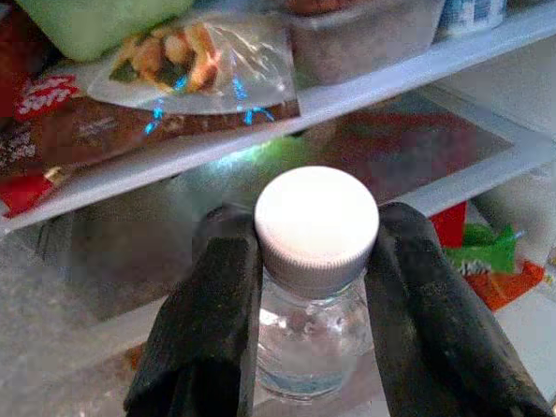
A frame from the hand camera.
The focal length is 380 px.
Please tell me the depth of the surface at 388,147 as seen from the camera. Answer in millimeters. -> 496
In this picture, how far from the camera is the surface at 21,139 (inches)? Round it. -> 8
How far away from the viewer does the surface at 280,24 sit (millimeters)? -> 229
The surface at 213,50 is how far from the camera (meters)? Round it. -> 0.21
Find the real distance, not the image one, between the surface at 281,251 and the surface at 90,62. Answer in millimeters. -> 216
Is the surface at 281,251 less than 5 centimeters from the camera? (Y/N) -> N
